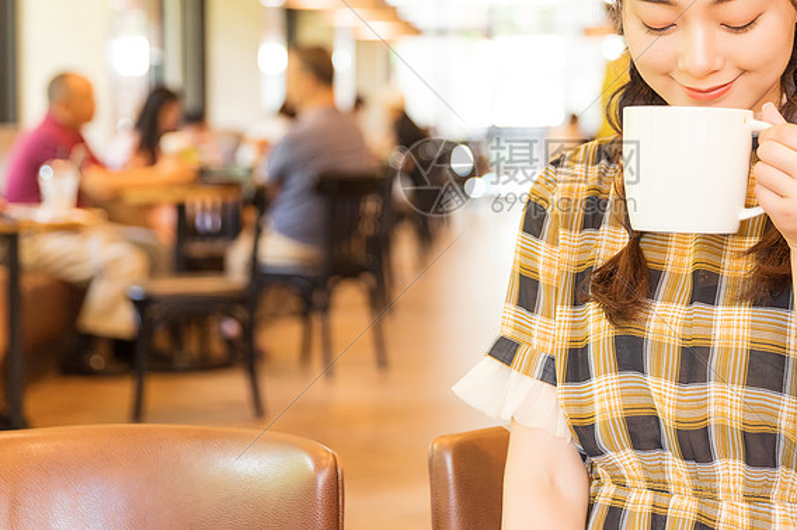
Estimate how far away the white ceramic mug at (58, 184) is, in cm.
343.6
